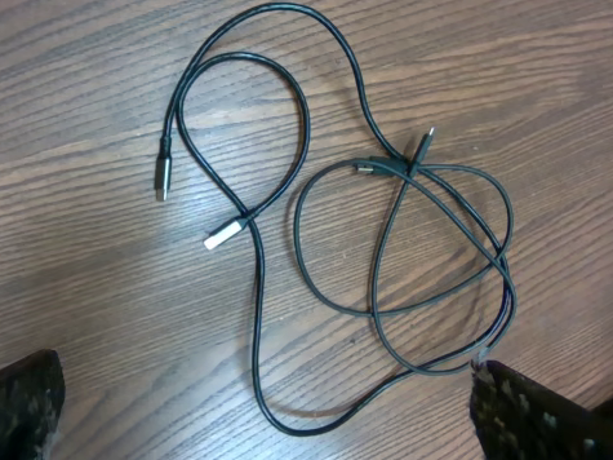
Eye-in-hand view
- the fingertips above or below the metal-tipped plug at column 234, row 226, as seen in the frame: below
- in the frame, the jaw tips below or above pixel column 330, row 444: above
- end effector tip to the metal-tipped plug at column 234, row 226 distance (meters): 0.21
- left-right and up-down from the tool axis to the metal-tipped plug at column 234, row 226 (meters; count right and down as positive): [-0.03, 0.06]
